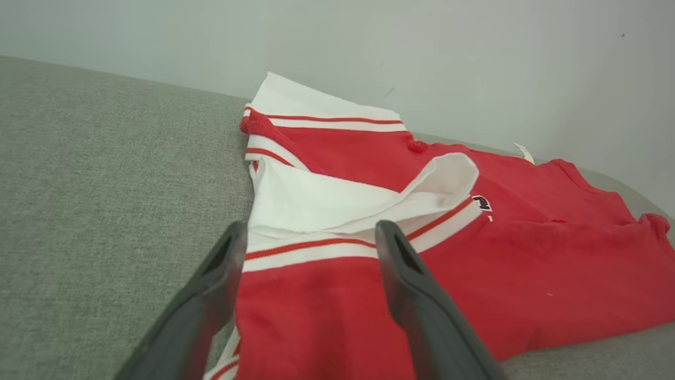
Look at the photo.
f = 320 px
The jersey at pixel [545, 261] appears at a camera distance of 23.4 centimeters.
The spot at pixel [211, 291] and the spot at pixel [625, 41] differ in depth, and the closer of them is the spot at pixel [211, 291].
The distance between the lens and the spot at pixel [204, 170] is 19.3 centimeters.
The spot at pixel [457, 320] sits 7.0 centimeters from the camera.
